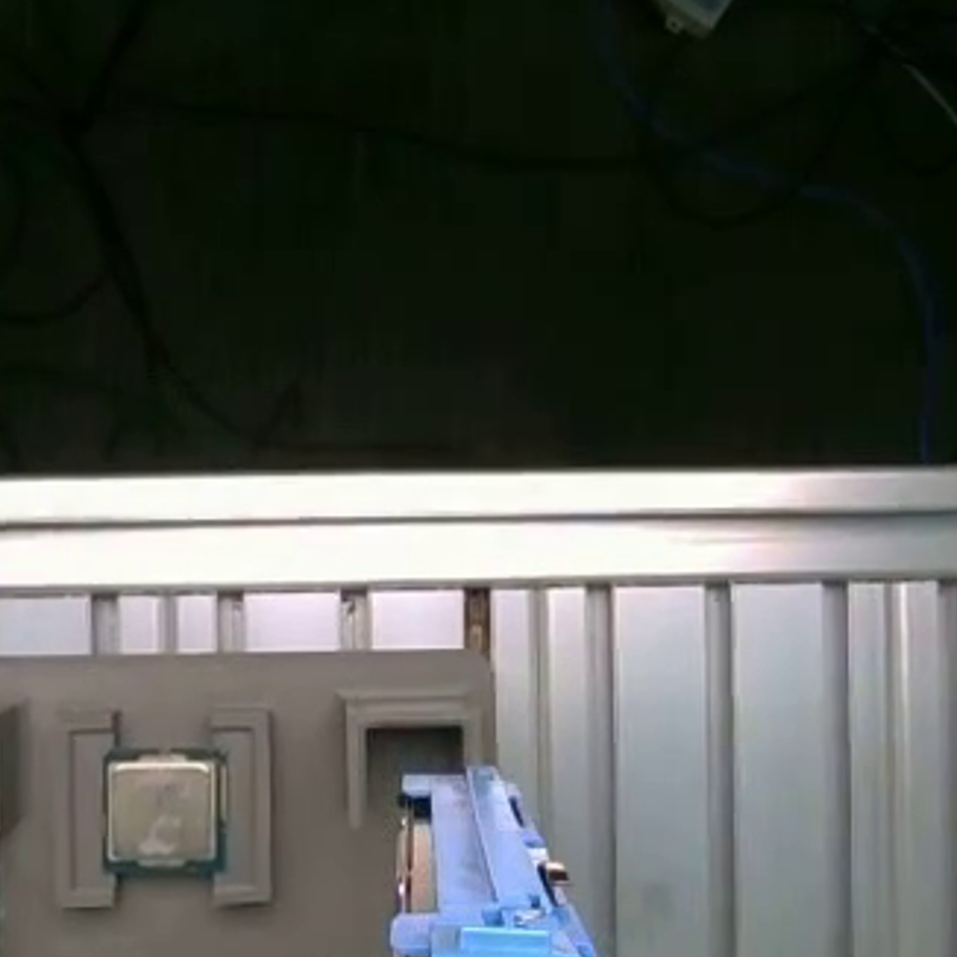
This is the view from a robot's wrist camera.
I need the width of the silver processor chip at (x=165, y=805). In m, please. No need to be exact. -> 0.03 m
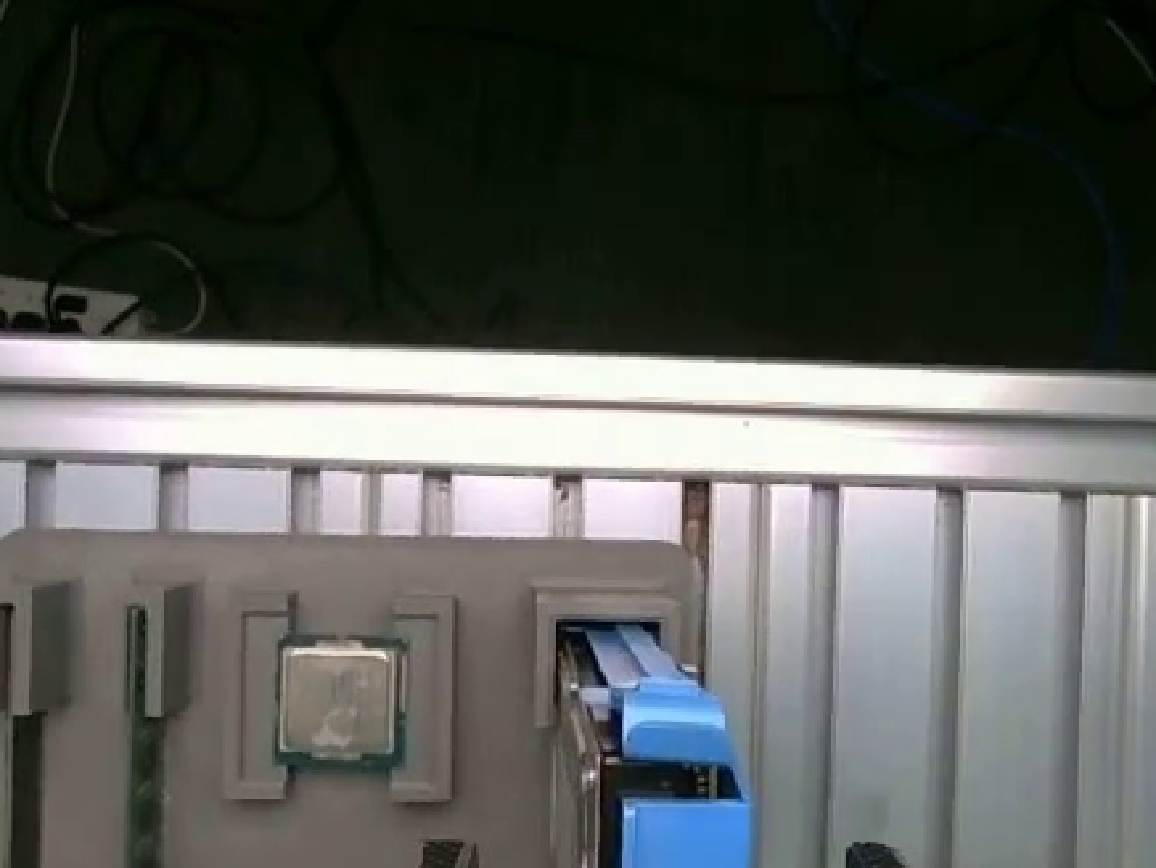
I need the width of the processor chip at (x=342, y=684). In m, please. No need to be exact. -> 0.03 m
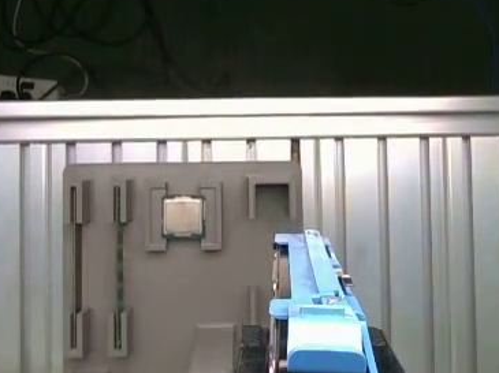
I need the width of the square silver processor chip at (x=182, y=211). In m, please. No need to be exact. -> 0.03 m
